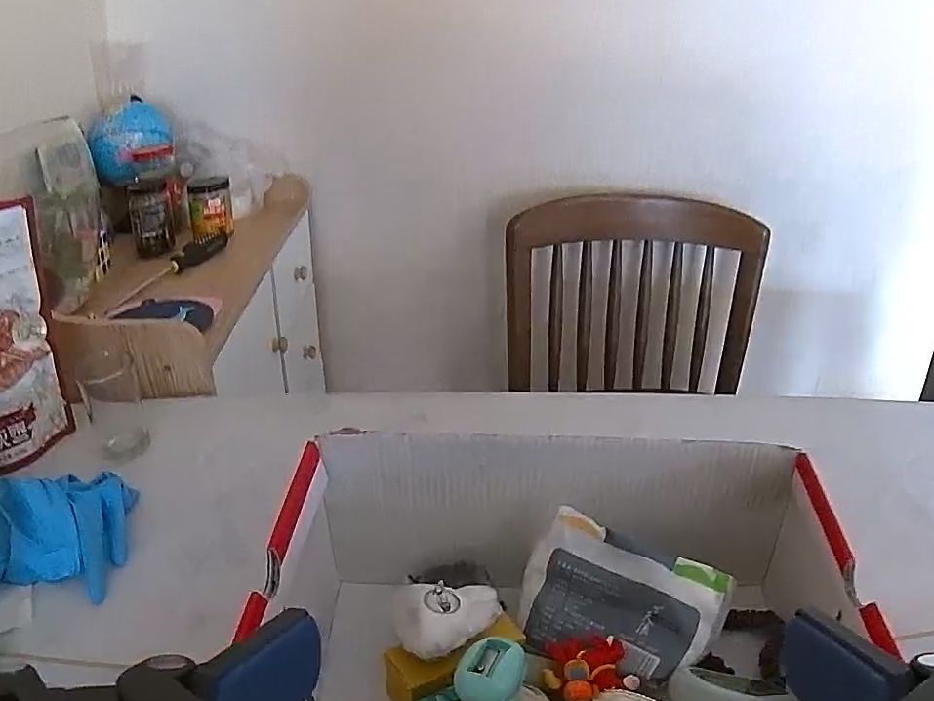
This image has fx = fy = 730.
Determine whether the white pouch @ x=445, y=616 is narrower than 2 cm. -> no
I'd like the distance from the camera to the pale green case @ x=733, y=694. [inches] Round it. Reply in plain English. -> The distance between the lens and the pale green case @ x=733, y=694 is 12 in.
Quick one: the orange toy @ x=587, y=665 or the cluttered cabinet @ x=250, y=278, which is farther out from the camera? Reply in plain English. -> Of the cluttered cabinet @ x=250, y=278 and the orange toy @ x=587, y=665, the one farther from the camera is the cluttered cabinet.
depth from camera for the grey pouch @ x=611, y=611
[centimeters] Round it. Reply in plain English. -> The distance from the camera to the grey pouch @ x=611, y=611 is 37 cm.
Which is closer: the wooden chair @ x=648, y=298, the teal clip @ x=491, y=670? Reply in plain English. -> Of the wooden chair @ x=648, y=298 and the teal clip @ x=491, y=670, the shallower in depth is the teal clip.
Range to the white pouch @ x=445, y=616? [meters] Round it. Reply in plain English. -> The white pouch @ x=445, y=616 is at a depth of 0.35 m.
